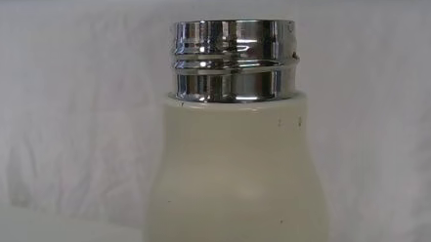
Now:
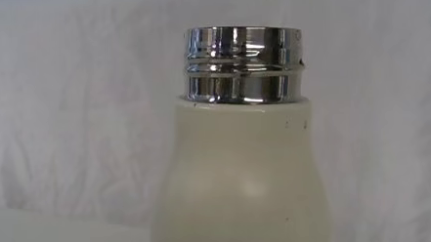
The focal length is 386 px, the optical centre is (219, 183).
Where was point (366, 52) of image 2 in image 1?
[369, 68]
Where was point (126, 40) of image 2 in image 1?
[136, 47]
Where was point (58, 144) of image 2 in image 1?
[64, 145]
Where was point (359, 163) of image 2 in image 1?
[358, 175]
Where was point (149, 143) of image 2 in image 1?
[154, 148]
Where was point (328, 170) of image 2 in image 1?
[329, 181]
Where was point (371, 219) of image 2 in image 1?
[369, 230]
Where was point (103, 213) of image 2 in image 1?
[106, 214]
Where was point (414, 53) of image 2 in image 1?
[416, 71]
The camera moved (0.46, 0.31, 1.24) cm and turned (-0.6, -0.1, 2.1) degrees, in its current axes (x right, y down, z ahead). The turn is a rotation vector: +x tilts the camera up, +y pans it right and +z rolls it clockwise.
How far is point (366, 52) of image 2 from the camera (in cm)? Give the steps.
Match in image 1: (369, 68)
Lens distortion: small
Corrected for the turn = (369, 68) rotated by (0.6, 0.1, -2.1) degrees = (366, 58)
Shift in y = 58 - 52 = 6 px, too small to triangulate
Depth ≈ 43.5 cm
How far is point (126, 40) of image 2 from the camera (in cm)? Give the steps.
Match in image 1: (136, 47)
Lens distortion: small
Corrected for the turn = (136, 47) rotated by (0.6, 0.1, -2.1) degrees = (131, 46)
Shift in y = 46 - 40 = 6 px, too small to triangulate
Depth ≈ 52.3 cm
